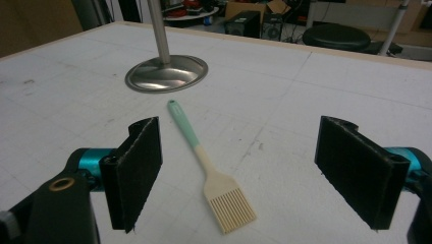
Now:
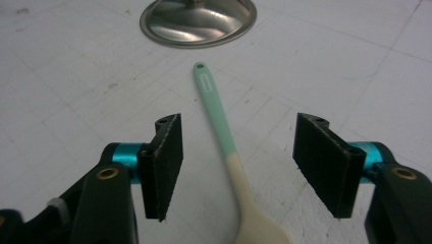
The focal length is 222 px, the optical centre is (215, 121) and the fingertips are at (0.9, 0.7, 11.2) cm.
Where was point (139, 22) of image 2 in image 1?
[124, 81]
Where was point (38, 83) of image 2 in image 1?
[52, 125]
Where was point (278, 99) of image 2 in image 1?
[225, 114]
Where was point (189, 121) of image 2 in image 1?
[167, 134]
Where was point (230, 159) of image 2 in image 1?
[196, 148]
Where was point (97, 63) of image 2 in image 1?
[96, 108]
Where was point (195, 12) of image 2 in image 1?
[164, 71]
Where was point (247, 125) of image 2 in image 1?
[206, 131]
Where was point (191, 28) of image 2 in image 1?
[162, 81]
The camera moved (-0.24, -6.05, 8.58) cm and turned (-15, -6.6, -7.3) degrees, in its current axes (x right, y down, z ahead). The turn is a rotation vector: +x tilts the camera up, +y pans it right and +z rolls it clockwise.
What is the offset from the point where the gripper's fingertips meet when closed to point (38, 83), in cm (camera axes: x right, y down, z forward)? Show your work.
Same point in image 1: (52, 125)
Lens distortion: small
With the camera's turn undone = (52, 125) rotated by (15, 6.6, 7.3) degrees = (87, 49)
Disparity in x = 87 - 38 = 49 px
Pixels from centre = 87 - 215 = -128 px
Depth = (focal length * move right - pixels from centre * move ahead) / disparity = (222 * (-0.24) - (-128) * 8.58) / 49 = (-53.28 - (-1098.24)) / 49 = 1044.96 / 49 = 21.3 cm
Right of the camera ~ -17.2 cm
Down from the camera ~ -3.7 cm
Offset = (right, down, depth) - fingertips = (-17.2, -3.7, 21.3) - (0.9, 0.7, 11.2) = (-18.1, -4.4, 10.1) cm
Would the fingertips close on that exact spot? no
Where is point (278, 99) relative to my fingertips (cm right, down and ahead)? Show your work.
Same point in image 1: (225, 114)
Lens distortion: small
With the camera's turn undone = (225, 114) rotated by (15, 6.6, 7.3) degrees = (257, 57)
Disparity in y = 57 - 99 = -42 px
Pixels from centre = 57 - 121 = -64 px
Depth = (focal length * move down - pixels from centre * move ahead) / disparity = (222 * (-6.05) - (-64) * 8.58) / (-42) = (-1343.1 - (-549.12)) / (-42) = -793.98 / (-42) = 18.9 cm
Right of the camera = (x - centre x) * depth / focal length = (278 - 215) * 18.9 / 222 = 5.4 cm
Down from the camera = (y - centre y) * depth / focal length = (99 - 121) * 18.9 / 222 = -1.9 cm
Offset = (right, down, depth) - fingertips = (5.4, -1.9, 18.9) - (0.9, 0.7, 11.2) = (4.5, -2.6, 7.7) cm
Would the fingertips close on that exact spot? no
